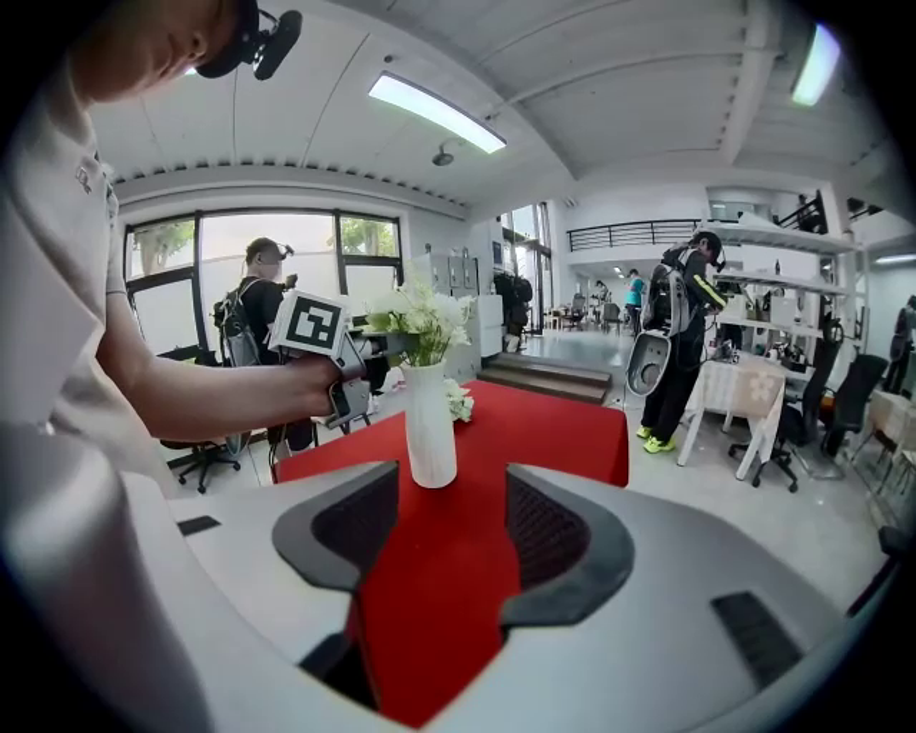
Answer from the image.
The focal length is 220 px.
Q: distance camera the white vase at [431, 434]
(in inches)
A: It's roughly 13.8 inches from the lens.
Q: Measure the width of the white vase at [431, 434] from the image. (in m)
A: 0.076 meters
